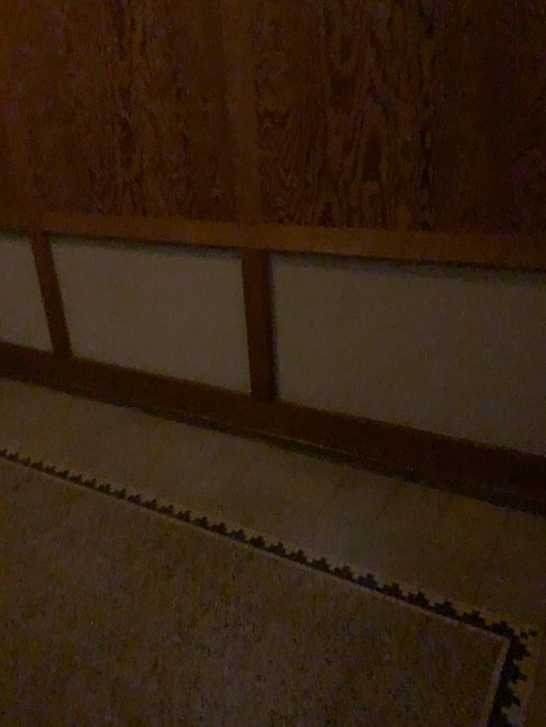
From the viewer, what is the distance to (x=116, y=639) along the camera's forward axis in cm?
174

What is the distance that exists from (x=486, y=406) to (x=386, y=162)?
920 mm

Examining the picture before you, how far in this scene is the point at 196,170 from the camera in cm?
241

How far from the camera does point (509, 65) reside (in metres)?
1.72

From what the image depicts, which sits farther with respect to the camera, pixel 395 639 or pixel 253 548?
pixel 253 548

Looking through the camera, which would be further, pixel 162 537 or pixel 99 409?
pixel 99 409

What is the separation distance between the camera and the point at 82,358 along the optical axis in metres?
3.23

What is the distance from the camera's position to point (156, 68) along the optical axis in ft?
7.64

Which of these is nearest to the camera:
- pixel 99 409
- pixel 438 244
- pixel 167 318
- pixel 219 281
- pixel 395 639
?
pixel 395 639

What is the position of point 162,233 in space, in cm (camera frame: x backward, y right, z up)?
(-263, -48, 53)

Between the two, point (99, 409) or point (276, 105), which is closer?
point (276, 105)

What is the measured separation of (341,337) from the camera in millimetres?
2379

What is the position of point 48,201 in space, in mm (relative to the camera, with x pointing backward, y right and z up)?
(-2936, -1082, 747)

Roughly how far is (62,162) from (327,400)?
5.33ft

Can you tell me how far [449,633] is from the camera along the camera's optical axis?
170cm

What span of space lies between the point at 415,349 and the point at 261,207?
0.79 m

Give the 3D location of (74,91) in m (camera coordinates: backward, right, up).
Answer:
(-2.58, -0.84, 1.13)

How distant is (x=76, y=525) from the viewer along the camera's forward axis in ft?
7.28

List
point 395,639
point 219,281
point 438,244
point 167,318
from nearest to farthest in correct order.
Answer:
point 395,639 → point 438,244 → point 219,281 → point 167,318

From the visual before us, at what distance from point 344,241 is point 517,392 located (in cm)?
80

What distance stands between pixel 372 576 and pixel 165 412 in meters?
1.43

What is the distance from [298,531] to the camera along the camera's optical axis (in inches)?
83.8

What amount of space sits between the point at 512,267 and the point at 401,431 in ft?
2.56
